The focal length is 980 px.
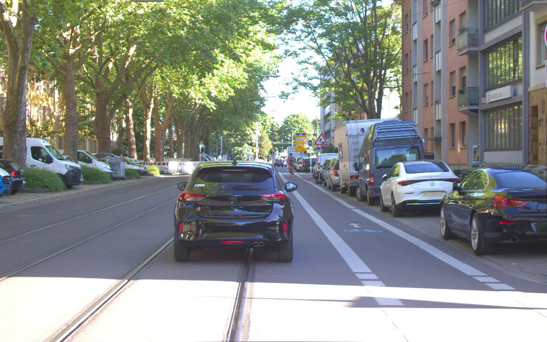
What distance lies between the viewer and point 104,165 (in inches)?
2185

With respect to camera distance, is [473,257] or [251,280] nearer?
[251,280]

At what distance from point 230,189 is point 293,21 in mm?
55941

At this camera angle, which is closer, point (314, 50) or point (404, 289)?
point (404, 289)

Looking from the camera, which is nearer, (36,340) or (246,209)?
(36,340)

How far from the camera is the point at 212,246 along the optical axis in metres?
13.0

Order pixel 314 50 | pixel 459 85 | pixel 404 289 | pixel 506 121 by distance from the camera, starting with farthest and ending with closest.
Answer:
1. pixel 314 50
2. pixel 459 85
3. pixel 506 121
4. pixel 404 289

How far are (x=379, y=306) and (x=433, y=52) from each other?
55793 mm

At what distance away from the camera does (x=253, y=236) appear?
1297 centimetres

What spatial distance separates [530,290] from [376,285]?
1.81 m

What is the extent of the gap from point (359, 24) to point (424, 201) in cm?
4400

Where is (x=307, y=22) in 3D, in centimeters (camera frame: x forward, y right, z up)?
(7209, 268, 1063)

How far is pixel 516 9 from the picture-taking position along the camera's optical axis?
42943mm

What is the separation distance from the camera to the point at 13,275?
12.7m

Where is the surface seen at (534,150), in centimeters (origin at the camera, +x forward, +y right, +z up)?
(3902, 1051, 69)

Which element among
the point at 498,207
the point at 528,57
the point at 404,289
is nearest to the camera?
the point at 404,289

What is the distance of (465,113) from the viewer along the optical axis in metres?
53.2

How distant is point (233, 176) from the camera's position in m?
13.2

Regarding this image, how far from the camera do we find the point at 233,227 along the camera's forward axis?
1287cm

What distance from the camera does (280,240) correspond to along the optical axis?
13.0m

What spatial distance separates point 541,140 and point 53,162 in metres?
21.8

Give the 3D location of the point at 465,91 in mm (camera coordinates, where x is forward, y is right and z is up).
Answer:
(53295, 10553, 4135)

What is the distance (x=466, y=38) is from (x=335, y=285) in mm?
43710
